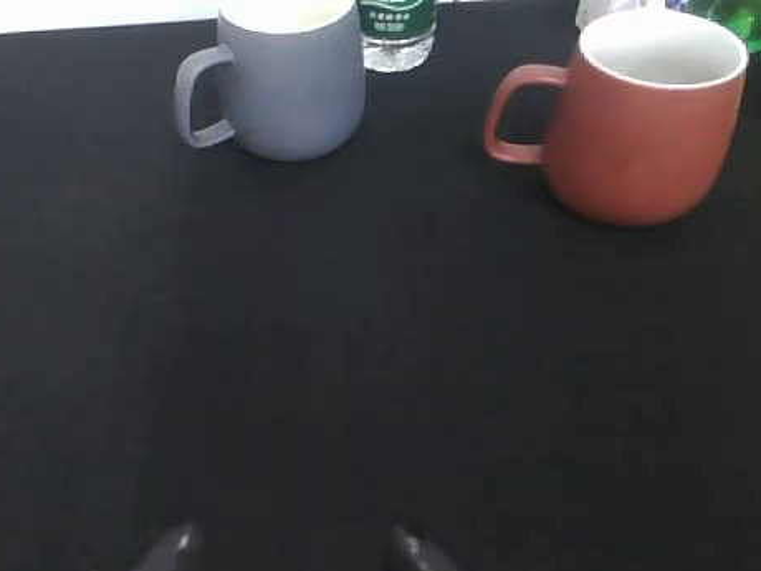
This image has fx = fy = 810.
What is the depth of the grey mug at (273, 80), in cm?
47.6
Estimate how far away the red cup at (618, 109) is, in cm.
39.6
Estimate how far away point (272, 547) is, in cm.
31.7
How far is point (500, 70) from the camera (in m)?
0.56
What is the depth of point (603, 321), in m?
0.39
